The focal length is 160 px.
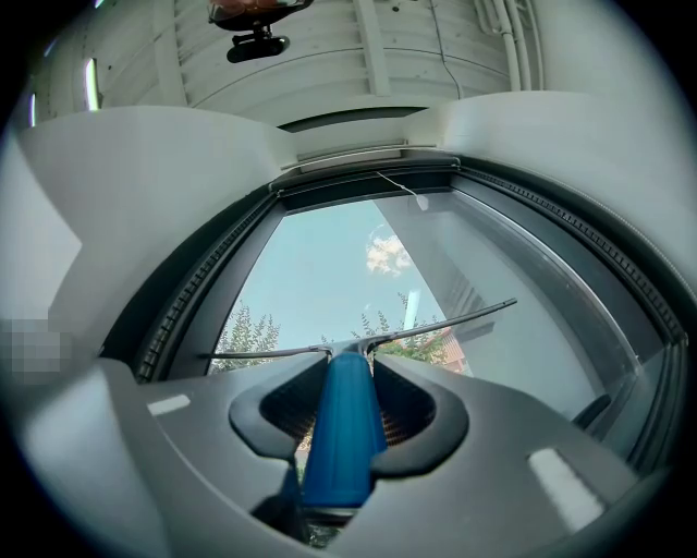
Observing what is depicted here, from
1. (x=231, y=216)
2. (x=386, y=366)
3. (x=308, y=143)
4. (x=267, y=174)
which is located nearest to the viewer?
(x=386, y=366)

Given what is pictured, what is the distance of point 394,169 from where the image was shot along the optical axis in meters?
0.48

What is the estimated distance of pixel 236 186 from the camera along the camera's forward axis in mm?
349

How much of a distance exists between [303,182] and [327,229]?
188 millimetres

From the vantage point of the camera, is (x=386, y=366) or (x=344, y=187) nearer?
(x=386, y=366)

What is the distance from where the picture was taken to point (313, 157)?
100.0 centimetres

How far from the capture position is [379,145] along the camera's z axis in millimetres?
992

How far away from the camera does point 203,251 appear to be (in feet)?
0.72

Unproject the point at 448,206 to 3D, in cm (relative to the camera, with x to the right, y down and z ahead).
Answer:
(33.5, -23.4, 50.8)

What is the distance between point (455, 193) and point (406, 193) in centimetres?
19.1

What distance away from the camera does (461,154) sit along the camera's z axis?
1.672 ft

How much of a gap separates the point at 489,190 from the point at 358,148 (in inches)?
37.97

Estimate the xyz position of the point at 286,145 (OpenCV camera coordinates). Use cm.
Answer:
(-37.2, -72.8, 76.3)

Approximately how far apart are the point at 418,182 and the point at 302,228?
0.44m

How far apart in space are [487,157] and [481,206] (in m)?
0.19

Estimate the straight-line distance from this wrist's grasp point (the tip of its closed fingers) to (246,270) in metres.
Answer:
0.29

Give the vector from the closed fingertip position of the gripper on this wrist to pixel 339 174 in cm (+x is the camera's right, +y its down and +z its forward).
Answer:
(-3.6, -37.4, 38.4)

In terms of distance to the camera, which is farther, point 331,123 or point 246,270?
point 331,123

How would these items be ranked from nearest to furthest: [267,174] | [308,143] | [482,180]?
[482,180], [267,174], [308,143]

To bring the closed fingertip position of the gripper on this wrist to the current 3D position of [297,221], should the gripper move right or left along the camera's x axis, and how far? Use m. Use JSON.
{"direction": "left", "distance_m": 0.184}

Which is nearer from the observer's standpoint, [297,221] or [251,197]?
[251,197]

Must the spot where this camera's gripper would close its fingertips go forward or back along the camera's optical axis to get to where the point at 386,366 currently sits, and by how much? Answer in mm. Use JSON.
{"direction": "back", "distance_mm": 29}

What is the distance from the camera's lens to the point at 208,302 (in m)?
0.19

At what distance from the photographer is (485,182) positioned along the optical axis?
37.5 cm

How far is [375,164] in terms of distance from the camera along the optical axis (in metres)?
0.48

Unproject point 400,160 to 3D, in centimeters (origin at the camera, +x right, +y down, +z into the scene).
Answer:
(16.2, -38.2, 48.4)

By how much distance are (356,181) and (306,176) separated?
169mm
